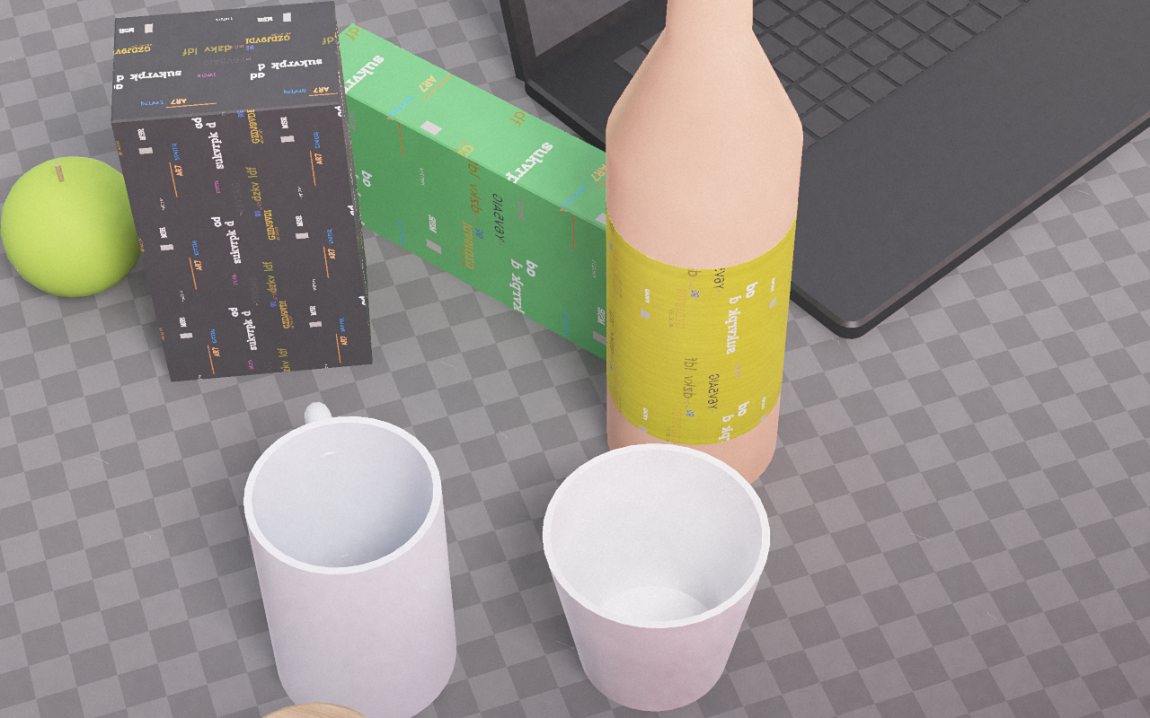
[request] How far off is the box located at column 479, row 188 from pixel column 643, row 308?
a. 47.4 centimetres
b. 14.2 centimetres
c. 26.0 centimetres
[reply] b
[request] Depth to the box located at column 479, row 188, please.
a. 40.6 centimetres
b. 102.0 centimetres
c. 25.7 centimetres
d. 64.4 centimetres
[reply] b
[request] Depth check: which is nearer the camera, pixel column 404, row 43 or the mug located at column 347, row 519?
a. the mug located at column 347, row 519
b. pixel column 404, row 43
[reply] a
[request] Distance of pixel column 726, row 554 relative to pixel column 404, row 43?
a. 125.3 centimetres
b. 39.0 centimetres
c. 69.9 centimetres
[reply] b
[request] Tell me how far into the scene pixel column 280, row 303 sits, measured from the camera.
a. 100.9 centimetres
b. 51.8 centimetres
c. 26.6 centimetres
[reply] a
